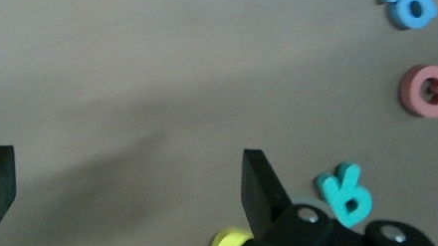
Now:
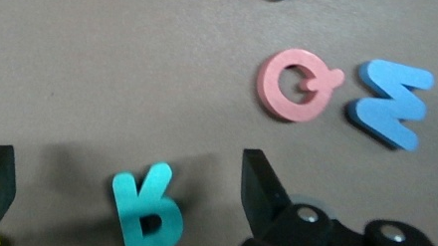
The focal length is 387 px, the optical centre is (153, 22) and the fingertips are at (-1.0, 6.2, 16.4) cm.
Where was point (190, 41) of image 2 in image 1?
[337, 65]
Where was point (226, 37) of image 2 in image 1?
[368, 60]
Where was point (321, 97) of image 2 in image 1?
out of view
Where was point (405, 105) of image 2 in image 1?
out of view
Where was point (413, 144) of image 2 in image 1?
out of view
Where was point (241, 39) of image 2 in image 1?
[381, 61]
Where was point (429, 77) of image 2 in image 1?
out of view
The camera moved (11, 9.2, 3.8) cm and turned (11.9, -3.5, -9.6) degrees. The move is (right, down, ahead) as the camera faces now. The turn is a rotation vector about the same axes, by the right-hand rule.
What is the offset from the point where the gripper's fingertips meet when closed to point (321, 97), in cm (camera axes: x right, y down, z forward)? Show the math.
In image 1: out of view, so can't triangulate
Estimated depth: about 17.3 cm
Right of the camera = (x - centre x) * depth / focal length = (321 - 153) * 17.3 / 387 = 7.5 cm
Down from the camera = (y - centre y) * depth / focal length = (97 - 22) * 17.3 / 387 = 3.4 cm
From the fingertips = (right, down, depth) - fingertips = (7.5, 3.4, 17.3) - (-1.0, 6.2, 16.4) = (8.5, -2.8, 0.9) cm
Between the fingers? no
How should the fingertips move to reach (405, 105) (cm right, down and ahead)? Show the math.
In image 1: out of view, so can't triangulate
Estimated depth: about 17.6 cm
Right of the camera = (x - centre x) * depth / focal length = (405 - 153) * 17.6 / 387 = 11.5 cm
Down from the camera = (y - centre y) * depth / focal length = (105 - 22) * 17.6 / 387 = 3.8 cm
From the fingertips = (right, down, depth) - fingertips = (11.5, 3.8, 17.6) - (-1.0, 6.2, 16.4) = (12.5, -2.4, 1.2) cm
Between the fingers? no
